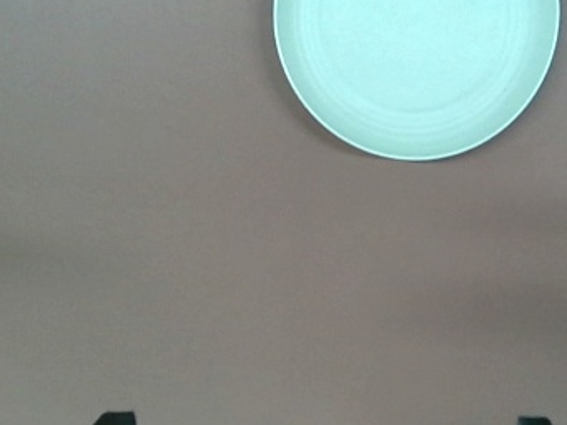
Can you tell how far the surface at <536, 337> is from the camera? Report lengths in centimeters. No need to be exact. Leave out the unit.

57

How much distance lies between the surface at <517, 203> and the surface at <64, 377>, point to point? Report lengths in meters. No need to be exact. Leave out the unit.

0.45

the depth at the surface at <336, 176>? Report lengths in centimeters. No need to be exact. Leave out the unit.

56

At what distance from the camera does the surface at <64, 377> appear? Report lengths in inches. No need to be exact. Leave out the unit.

25

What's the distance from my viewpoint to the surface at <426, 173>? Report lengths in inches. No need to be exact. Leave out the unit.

22

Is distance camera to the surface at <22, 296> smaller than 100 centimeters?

yep

